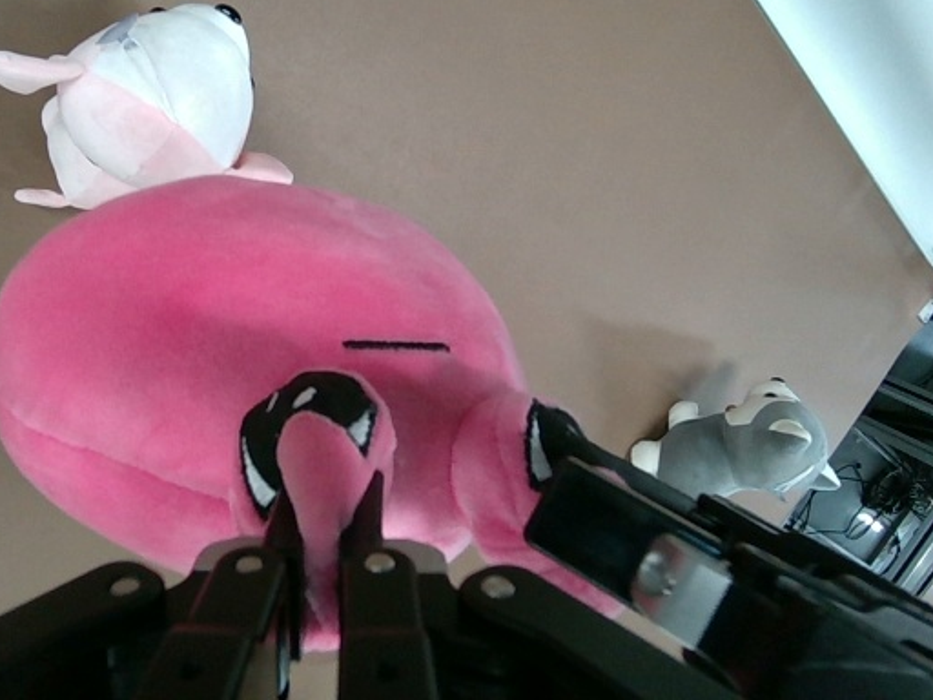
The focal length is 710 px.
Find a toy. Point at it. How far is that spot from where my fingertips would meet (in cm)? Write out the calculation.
Where the fingertips would meet: pixel (331, 537), depth ~ 16.4 cm
Toy: pixel (245, 319), depth ~ 20.0 cm
Ahead = object depth - fingertip depth = 20.0 - 16.4 = 3.6 cm
Right of the fingertips ~ -2.7 cm
Down from the fingertips ~ -4.8 cm
Distance = sqrt(ahead**2 + right**2 + down**2) = sqrt(3.6**2 + (-2.7)**2 + (-4.8)**2) = 6.6 cm
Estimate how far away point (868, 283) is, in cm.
99.9
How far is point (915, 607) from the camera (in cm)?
18.2
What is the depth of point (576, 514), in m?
0.18
